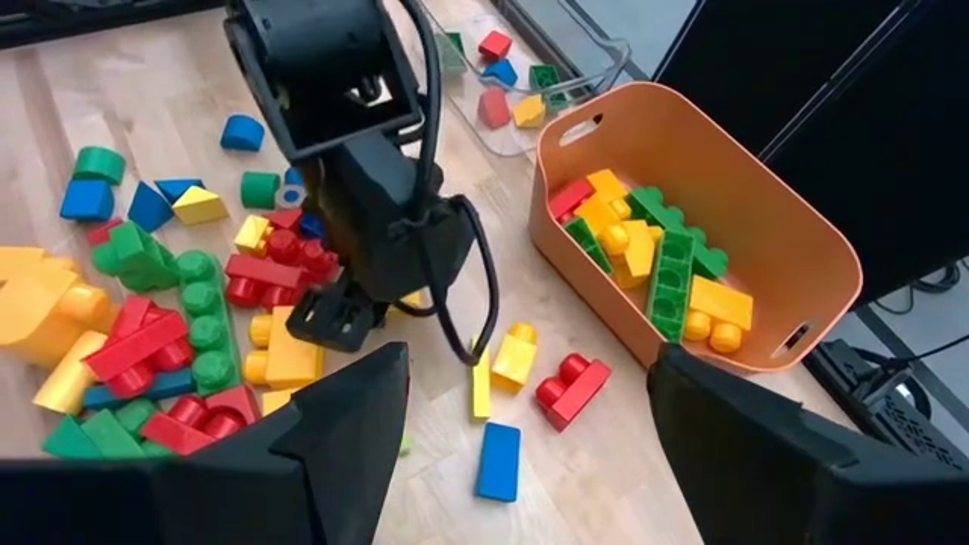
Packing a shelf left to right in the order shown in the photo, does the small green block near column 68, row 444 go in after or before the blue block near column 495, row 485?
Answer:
before
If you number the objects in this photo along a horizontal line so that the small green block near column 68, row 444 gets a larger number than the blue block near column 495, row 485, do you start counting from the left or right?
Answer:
right
